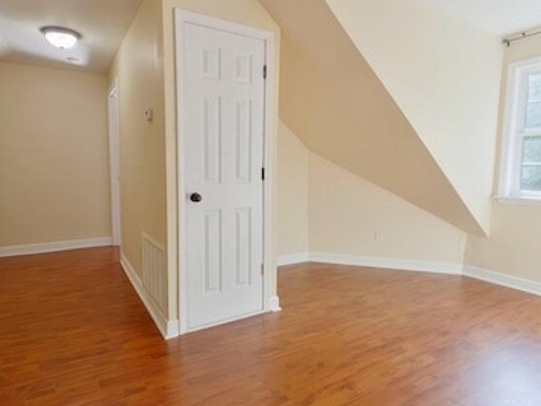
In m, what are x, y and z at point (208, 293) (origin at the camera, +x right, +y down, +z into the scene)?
(-0.47, 0.65, 2.38)

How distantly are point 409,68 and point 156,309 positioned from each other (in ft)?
8.74

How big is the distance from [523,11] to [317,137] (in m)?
1.87

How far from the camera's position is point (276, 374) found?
6.33 ft

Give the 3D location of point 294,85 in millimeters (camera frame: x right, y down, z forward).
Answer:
(202, -1141, 3300)

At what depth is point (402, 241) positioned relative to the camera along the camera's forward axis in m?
4.03

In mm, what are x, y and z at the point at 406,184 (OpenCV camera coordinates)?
(1314, -194, 3555)

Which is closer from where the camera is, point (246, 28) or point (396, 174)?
point (246, 28)

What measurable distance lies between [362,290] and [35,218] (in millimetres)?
4035

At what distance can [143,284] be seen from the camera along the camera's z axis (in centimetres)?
280

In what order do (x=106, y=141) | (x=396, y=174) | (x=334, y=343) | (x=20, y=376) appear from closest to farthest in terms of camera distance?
(x=20, y=376), (x=334, y=343), (x=396, y=174), (x=106, y=141)

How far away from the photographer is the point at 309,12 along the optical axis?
7.71ft

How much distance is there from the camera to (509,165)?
11.7 ft

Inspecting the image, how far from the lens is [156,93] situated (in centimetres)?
220

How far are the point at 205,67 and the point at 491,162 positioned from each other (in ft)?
9.75

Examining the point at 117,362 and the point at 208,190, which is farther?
the point at 208,190

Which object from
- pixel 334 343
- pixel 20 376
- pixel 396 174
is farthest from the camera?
pixel 396 174

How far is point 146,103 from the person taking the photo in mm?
2445

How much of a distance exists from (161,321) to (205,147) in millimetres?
1277

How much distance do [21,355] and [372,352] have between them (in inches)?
85.9

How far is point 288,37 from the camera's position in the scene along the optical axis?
2.70 meters

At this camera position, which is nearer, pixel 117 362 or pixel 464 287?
pixel 117 362

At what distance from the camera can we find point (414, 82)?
278 centimetres
